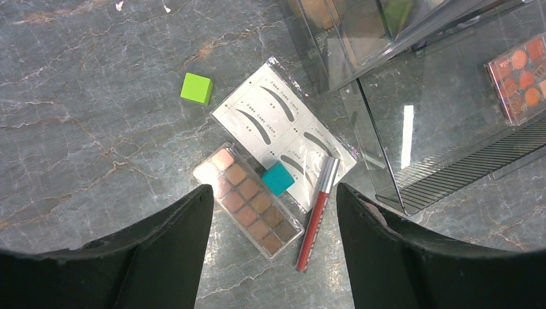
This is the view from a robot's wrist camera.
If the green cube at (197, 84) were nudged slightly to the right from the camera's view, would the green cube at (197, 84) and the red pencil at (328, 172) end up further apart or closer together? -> Closer together.
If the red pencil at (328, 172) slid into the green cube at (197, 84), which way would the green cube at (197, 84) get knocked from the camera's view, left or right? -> Left.
